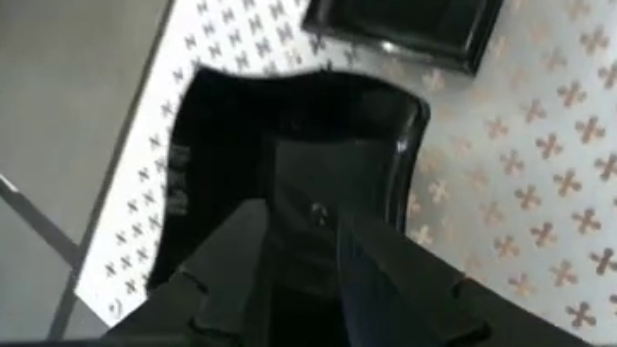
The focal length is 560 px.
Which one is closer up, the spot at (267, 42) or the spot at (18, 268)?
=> the spot at (267, 42)
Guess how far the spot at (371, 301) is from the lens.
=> roughly 0.085 m
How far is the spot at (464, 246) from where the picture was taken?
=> roughly 0.176 m
